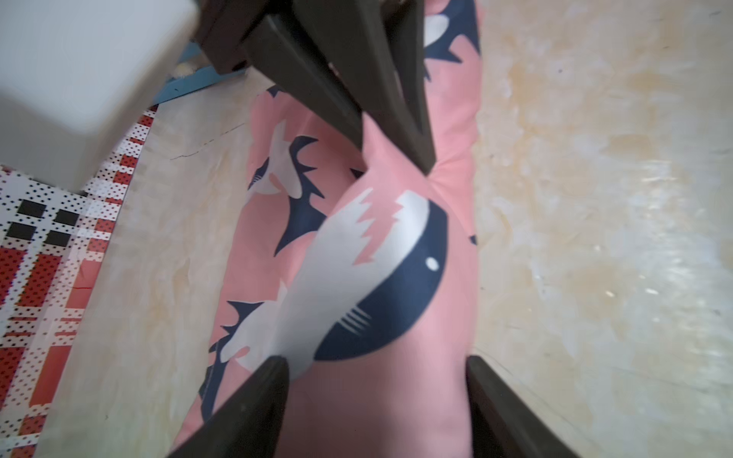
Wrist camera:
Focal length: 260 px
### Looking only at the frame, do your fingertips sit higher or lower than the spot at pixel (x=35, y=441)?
Higher

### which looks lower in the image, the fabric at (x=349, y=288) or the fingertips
The fingertips

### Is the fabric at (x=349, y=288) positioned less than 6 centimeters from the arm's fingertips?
Yep

